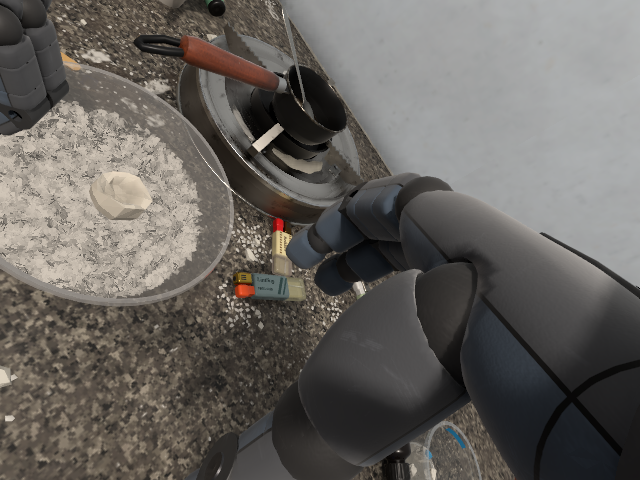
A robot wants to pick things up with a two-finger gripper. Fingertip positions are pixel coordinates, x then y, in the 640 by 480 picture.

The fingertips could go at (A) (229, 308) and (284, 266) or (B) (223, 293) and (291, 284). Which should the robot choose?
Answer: B

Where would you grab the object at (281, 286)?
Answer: [[256, 266], [263, 312]]

